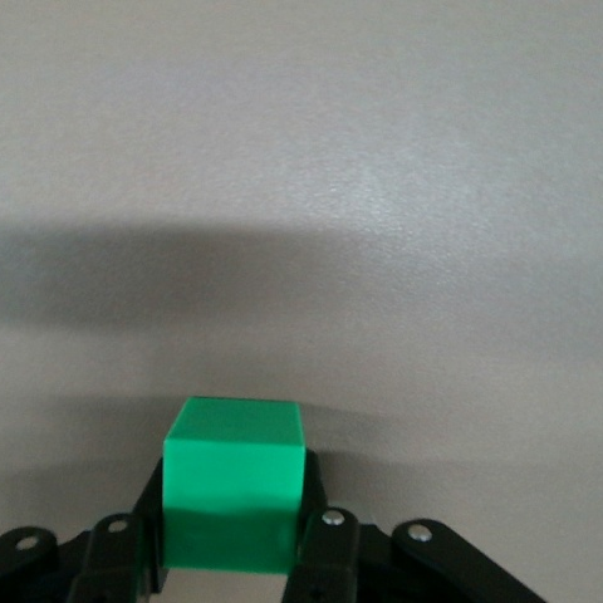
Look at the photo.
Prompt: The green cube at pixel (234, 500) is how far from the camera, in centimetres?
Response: 12.0 cm

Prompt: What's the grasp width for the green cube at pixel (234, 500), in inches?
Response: 1.4 in

